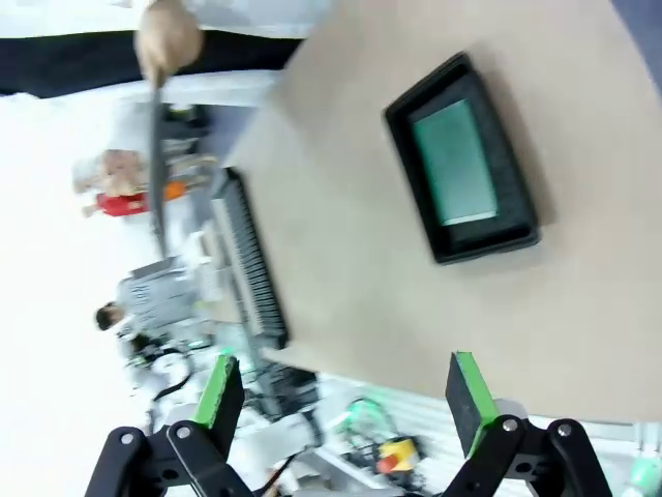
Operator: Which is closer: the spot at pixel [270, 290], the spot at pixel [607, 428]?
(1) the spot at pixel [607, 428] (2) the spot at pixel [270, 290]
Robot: 1
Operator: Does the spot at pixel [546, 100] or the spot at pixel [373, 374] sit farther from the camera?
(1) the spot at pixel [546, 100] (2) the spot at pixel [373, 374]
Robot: 2
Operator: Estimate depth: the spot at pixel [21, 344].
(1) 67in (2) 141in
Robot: 2
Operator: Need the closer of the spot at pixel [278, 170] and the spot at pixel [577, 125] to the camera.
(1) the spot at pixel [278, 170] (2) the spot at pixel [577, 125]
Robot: 2
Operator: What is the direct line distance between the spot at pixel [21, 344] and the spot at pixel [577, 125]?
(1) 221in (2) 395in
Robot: 1
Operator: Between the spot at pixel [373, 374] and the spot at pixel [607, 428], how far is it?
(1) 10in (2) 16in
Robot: 2
